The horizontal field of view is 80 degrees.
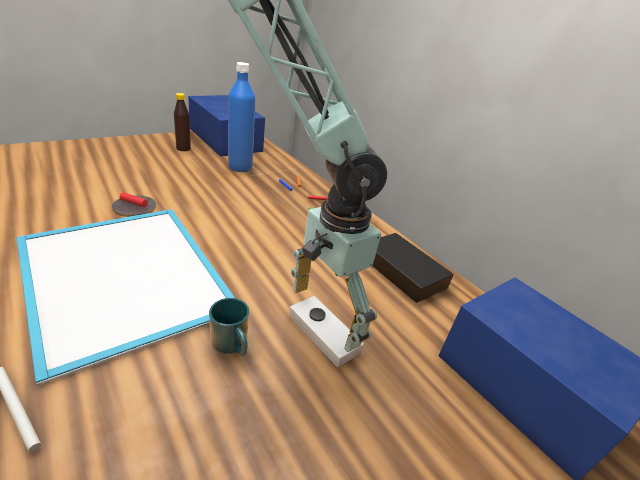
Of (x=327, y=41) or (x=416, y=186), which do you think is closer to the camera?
(x=416, y=186)

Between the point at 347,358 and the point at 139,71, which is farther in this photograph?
the point at 139,71

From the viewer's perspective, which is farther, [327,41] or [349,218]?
[327,41]

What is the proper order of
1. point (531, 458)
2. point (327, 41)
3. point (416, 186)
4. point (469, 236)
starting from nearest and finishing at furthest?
1. point (531, 458)
2. point (469, 236)
3. point (416, 186)
4. point (327, 41)

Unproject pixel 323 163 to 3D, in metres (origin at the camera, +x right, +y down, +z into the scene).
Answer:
(0.027, -0.588, 2.917)

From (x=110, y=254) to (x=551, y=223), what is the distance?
1704 millimetres

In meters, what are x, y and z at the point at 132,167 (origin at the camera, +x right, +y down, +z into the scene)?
(-0.677, -0.262, 1.371)

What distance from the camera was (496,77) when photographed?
1.718 m

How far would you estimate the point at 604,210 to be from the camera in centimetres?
149.8

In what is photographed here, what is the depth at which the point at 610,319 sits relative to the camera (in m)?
1.568

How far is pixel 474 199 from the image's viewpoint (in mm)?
1947

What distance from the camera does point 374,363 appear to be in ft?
2.571

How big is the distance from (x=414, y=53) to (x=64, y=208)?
5.926 ft

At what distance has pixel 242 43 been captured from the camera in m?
2.539

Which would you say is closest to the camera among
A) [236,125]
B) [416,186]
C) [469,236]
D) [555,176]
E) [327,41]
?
[236,125]

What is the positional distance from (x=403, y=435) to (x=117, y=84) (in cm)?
242.7

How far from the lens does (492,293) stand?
2.587 feet

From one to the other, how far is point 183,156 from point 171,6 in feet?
4.165

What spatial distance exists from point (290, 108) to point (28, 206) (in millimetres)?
2235

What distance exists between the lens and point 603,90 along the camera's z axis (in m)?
1.414

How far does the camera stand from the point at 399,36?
6.860ft

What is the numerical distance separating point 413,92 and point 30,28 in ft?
6.532

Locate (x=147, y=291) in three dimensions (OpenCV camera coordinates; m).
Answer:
(-0.388, 0.116, 0.855)
